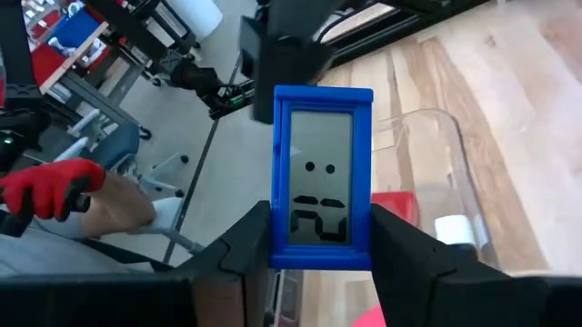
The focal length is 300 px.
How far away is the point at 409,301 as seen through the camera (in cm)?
7.0

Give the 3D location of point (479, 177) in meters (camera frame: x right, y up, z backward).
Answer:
(0.198, -0.012, -0.307)

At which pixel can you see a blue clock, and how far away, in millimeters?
(323,177), 99 millimeters

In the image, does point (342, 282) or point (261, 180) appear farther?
point (261, 180)

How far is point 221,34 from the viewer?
409.0 cm

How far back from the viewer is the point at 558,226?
0.815 ft

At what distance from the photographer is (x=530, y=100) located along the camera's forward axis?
0.324 metres

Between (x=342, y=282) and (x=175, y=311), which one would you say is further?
(x=342, y=282)

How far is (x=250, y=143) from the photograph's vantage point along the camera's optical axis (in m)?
2.195

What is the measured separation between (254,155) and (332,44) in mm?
1542

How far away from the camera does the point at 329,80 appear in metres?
0.555

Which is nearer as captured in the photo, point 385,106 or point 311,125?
point 311,125

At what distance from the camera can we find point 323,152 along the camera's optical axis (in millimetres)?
100

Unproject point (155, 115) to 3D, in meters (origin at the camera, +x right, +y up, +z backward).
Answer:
(-1.675, 0.622, -3.637)

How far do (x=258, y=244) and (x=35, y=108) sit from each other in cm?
55.1

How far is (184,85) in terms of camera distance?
0.625m

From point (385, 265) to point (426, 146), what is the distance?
1.040 ft

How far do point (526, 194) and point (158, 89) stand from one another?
14.880ft
